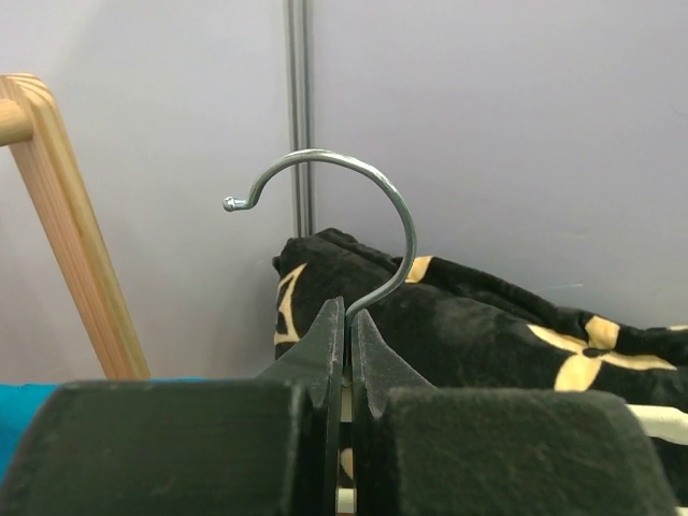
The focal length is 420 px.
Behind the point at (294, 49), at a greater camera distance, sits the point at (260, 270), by 130 mm.
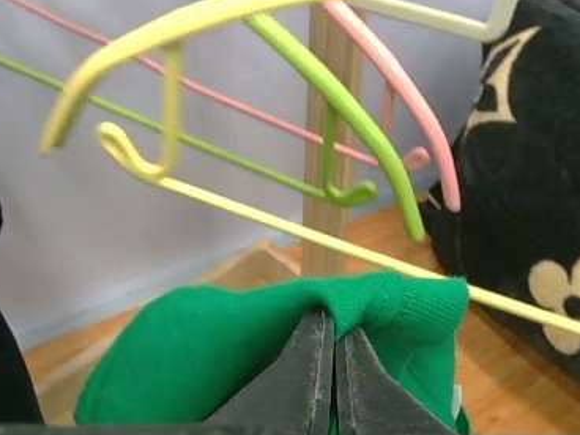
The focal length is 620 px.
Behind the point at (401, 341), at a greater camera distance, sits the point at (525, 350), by 561 mm.
